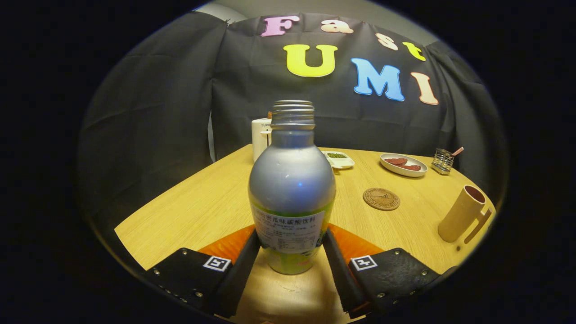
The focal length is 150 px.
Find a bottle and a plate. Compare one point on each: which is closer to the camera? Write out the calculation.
Bottle: at (293, 183), depth ≈ 8.0 cm
Plate: at (398, 170), depth ≈ 39.5 cm
Depths: 8.0 < 39.5
Closer to the camera: bottle
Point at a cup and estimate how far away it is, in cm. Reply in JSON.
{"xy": [261, 124], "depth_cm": 41.6}
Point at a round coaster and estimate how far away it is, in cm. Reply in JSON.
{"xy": [380, 198], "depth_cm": 27.7}
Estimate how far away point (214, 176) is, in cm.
36.8
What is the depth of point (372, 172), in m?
0.432
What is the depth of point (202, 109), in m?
0.677
